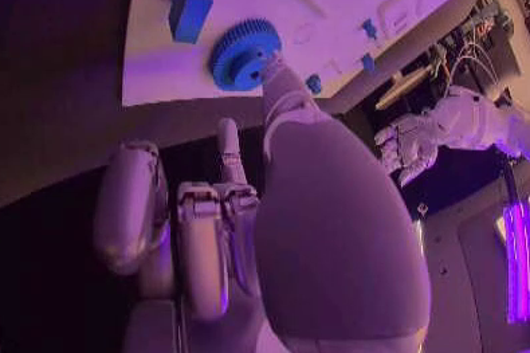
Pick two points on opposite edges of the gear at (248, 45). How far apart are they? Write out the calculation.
Real size ≈ 5.4 cm
Edges: (223, 89), (263, 19)
Apparent size = sqrt((263 - 223)^2 + (89 - 19)^2) = 81 px
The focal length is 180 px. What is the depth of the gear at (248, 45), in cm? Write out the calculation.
Depth = focal length * real size / apparent size = 180 * 5.4 / 81 = 12.0 cm
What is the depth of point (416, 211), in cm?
224.9
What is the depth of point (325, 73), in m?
0.26
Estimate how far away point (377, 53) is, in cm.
29.0
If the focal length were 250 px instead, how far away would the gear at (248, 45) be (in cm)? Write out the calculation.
Depth = focal length * real size / apparent size = 250 * 5.4 / 81 = 16.7 cm
